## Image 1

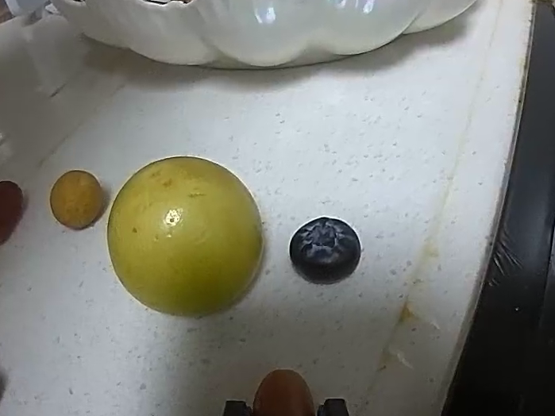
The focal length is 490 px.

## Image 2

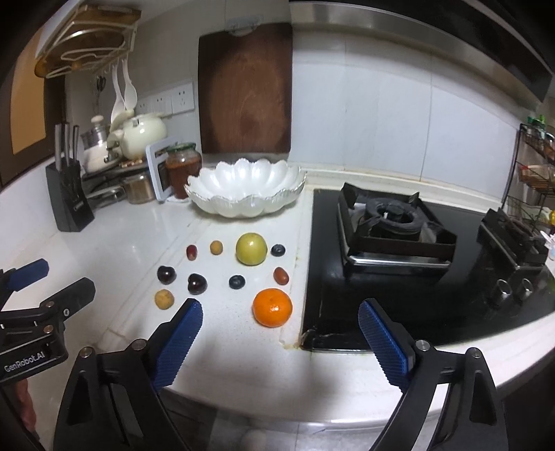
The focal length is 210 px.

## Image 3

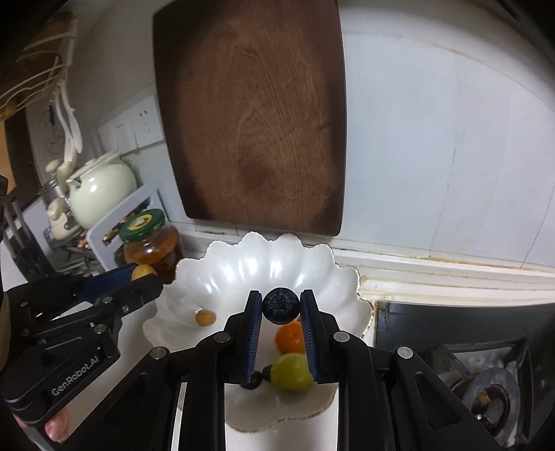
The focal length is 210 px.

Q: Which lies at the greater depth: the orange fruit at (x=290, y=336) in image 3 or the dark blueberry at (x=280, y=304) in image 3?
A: In terms of distance to the camera, between the orange fruit at (x=290, y=336) in image 3 and the dark blueberry at (x=280, y=304) in image 3 the larger belongs to the orange fruit.
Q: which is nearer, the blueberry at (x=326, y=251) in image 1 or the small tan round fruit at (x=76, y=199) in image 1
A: For the blueberry at (x=326, y=251) in image 1 versus the small tan round fruit at (x=76, y=199) in image 1, closer to the camera is the blueberry.
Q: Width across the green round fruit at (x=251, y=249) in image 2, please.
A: The green round fruit at (x=251, y=249) in image 2 has a width of 2 in.
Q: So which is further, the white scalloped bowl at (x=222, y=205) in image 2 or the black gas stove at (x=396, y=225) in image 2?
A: Ranking the white scalloped bowl at (x=222, y=205) in image 2 and the black gas stove at (x=396, y=225) in image 2 by depth, the farther comes out as the white scalloped bowl.
